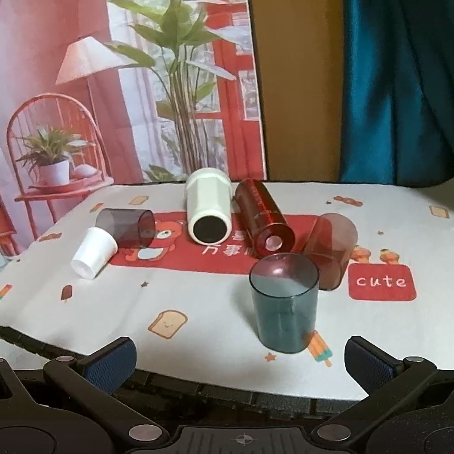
Input: Would shoving the white cloth at (427, 306) rightward bring it closer to the middle of the picture?
[A] no [B] yes
Output: [A] no
Input: If you push the white cloth at (427, 306) toward the centre of the photo, on which side of it are you, right or left?
[A] left [B] right
Output: [B] right
Input: Counting objects from the left edge of the photo, would the small white cup at (95, 253) be counted before the white tumbler?
[A] no [B] yes
Output: [B] yes
Input: Assuming the lens faces north, is the dark red bottle at (264, 220) east or west of the smoky cup at (125, 228)?
[A] west [B] east
Output: [B] east
